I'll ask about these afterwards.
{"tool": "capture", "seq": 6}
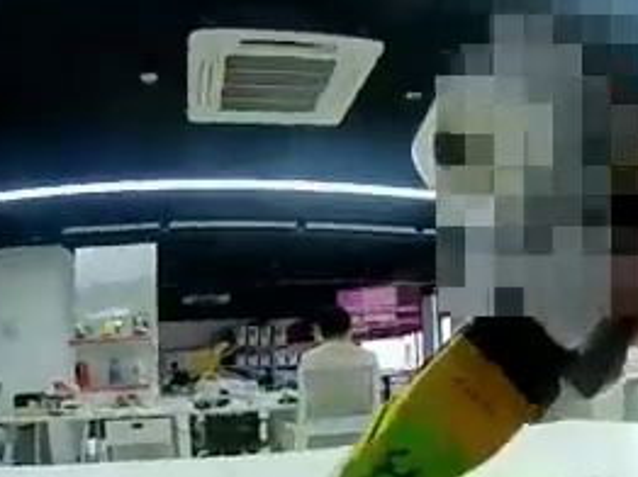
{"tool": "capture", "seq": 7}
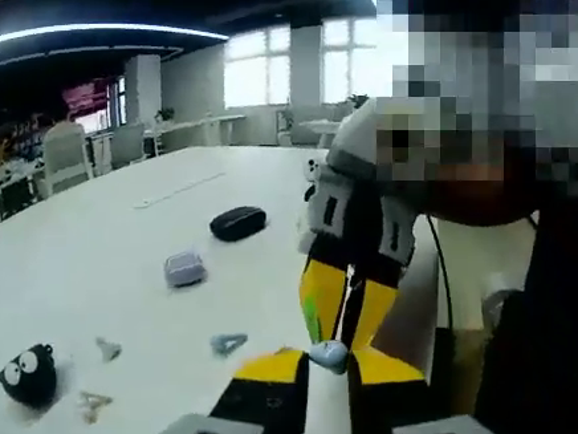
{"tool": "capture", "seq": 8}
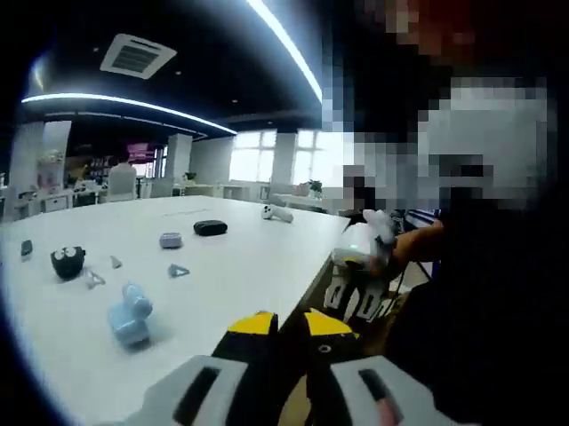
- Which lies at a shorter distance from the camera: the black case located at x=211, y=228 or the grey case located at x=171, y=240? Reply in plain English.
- The grey case is nearer.
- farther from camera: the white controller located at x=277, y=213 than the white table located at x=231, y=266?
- Yes.
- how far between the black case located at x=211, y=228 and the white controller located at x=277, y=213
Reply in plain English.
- Looks like 0.32 m.
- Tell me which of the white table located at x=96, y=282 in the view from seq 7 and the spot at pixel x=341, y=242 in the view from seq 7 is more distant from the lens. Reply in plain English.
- The white table located at x=96, y=282 in the view from seq 7 is further away.
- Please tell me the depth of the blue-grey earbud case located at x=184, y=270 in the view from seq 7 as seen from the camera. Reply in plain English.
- It's roughly 0.30 m from the lens.
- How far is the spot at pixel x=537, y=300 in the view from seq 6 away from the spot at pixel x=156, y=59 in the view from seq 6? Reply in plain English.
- I get 2.85 m.
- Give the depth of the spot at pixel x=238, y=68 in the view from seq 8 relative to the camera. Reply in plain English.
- Its depth is about 2.10 m.
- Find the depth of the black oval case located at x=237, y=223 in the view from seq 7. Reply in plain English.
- Looks like 0.41 m.
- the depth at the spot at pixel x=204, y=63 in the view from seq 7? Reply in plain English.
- The depth is 5.11 m.
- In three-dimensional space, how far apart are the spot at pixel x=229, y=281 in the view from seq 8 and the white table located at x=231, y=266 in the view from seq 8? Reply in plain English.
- About 0.05 m.
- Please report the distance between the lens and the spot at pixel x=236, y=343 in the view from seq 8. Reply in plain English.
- The depth is 0.07 m.
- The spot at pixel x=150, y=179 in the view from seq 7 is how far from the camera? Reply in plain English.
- The spot at pixel x=150, y=179 in the view from seq 7 sits about 0.79 m away.
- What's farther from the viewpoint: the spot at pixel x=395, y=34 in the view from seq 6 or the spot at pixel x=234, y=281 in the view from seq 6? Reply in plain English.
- The spot at pixel x=234, y=281 in the view from seq 6, by depth.
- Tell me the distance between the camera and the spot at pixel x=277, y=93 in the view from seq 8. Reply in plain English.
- 2.98 m, roughly.
